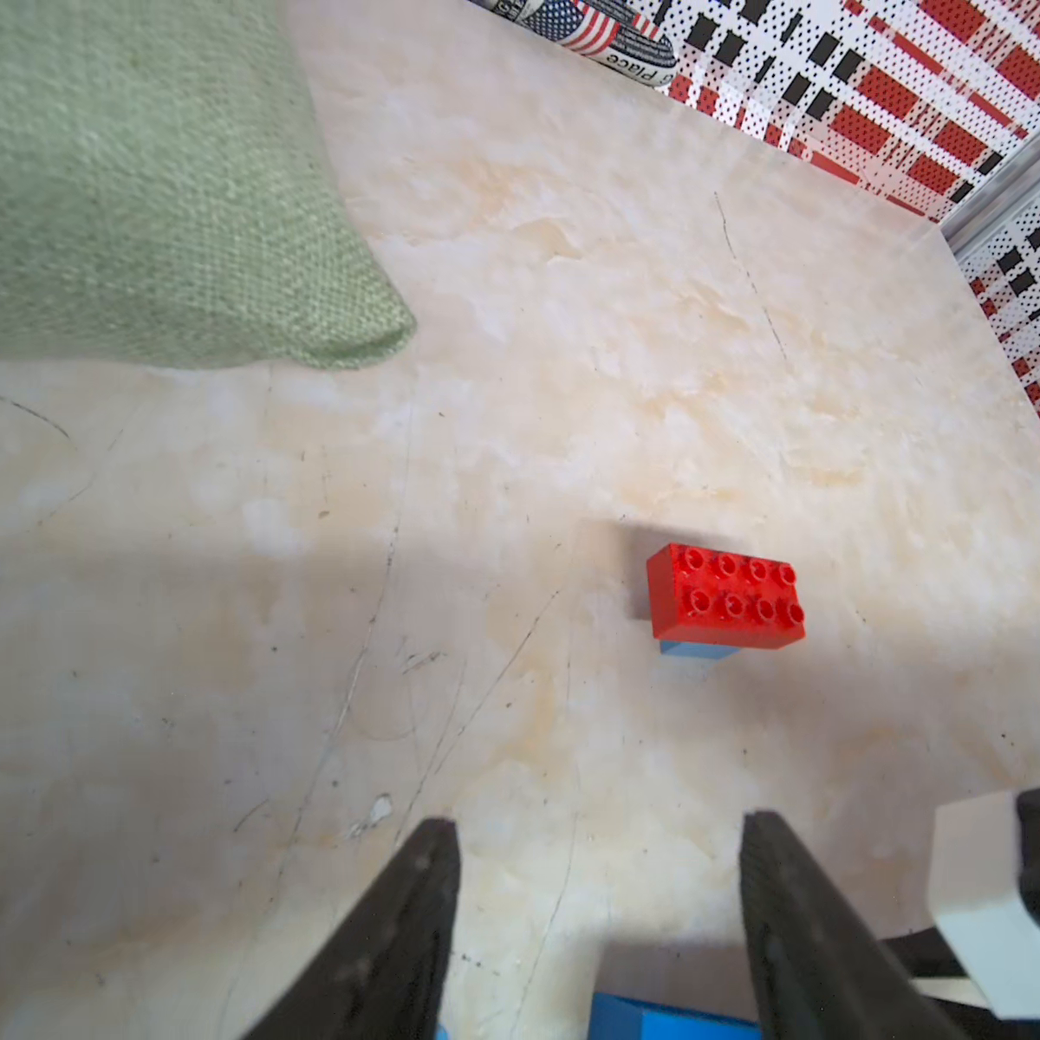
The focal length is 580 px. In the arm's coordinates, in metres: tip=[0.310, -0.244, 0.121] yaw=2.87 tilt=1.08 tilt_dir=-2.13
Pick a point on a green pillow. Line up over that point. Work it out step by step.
Green pillow: pixel (42, 178)
Where the gripper would land: (427, 865)
Gap right in the picture ≈ -0.107 m
Gap up in the picture ≈ 0.092 m
Picture right, in the arm's axes = (cos(yaw), sin(yaw)) = (cos(2.87), sin(2.87)) = (-0.963, 0.268)
Picture up, in the arm's axes = (-sin(yaw), cos(yaw)) = (-0.268, -0.963)
Move = gap right · picture right + gap up · picture up = -0.107 · (-0.963, 0.268) + 0.092 · (-0.268, -0.963) = (0.078, -0.117) m
Goal = tip + move = (0.310, -0.244) + (0.078, -0.117) = (0.388, -0.361) m
Length of the move = √(0.078² + (-0.117)²) = 0.141 m
Lined up to begin with (within 0.02 m)? 0.141 ≥ 0.02, so no
